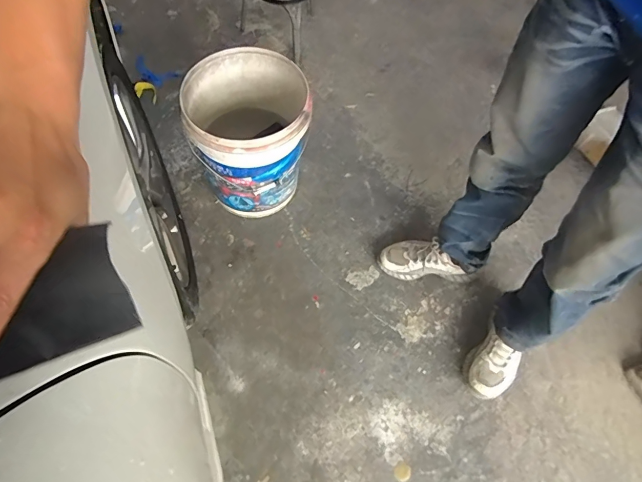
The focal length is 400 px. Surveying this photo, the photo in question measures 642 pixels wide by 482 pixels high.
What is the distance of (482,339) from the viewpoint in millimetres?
1049

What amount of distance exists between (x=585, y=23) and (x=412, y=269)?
0.66 meters

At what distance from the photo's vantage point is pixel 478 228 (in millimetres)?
931

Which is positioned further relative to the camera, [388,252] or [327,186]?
[327,186]

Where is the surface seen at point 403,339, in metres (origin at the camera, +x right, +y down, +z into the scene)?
(0.207, 0.251, 1.050)

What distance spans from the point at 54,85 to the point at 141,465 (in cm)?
25.6

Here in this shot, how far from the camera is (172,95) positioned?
132.8 cm

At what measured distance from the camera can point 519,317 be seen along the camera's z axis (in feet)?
2.90

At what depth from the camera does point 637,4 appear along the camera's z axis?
0.45 meters

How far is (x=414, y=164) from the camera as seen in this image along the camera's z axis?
50.61 inches

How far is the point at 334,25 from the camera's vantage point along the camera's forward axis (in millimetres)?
1538

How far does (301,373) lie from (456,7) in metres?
1.51

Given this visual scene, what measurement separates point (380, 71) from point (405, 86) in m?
0.11

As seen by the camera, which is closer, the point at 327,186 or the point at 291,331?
the point at 291,331

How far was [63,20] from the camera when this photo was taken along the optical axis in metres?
0.21

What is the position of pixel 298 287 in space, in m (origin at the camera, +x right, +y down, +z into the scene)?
(-0.062, 0.126, 1.082)

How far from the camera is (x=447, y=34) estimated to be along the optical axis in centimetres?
160.1

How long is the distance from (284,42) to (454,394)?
1.33m

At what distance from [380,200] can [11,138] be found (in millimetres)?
1081

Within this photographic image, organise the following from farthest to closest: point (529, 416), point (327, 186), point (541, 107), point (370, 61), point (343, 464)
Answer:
point (370, 61) → point (327, 186) → point (529, 416) → point (343, 464) → point (541, 107)

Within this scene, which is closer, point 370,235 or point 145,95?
point 370,235

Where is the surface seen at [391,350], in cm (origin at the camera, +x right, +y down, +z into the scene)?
(17.5, 27.7, 103.6)

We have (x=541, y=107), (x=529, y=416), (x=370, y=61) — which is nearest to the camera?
(x=541, y=107)
